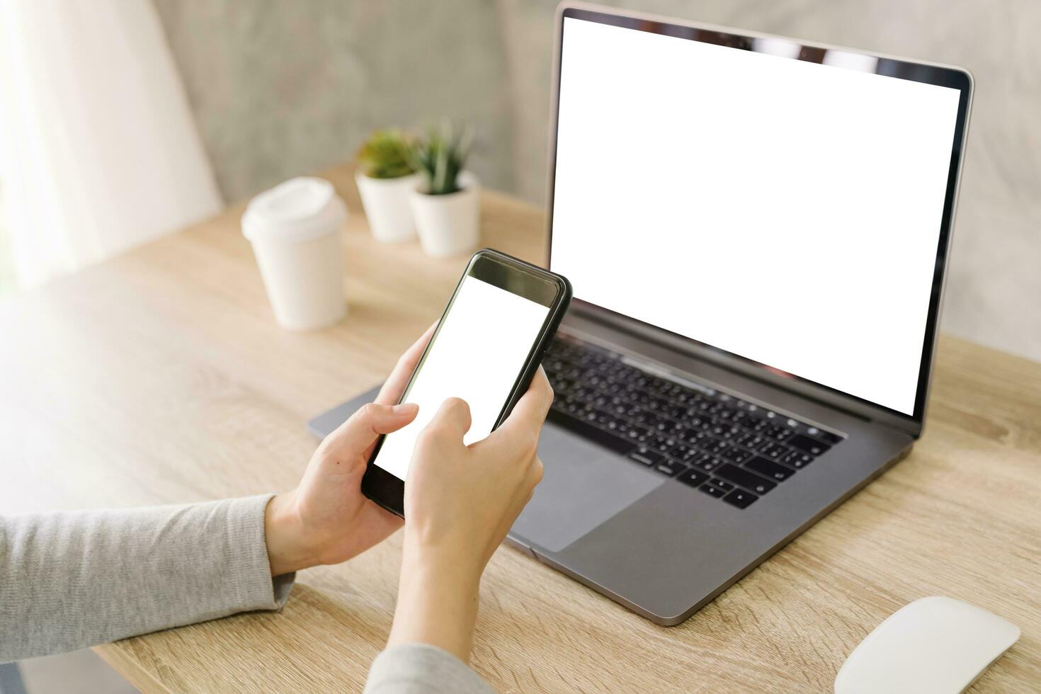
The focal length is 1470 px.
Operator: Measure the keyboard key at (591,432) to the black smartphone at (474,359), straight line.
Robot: 5.1 inches.
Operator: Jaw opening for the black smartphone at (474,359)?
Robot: 2.3 inches.
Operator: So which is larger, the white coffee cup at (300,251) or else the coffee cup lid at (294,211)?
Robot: The white coffee cup.
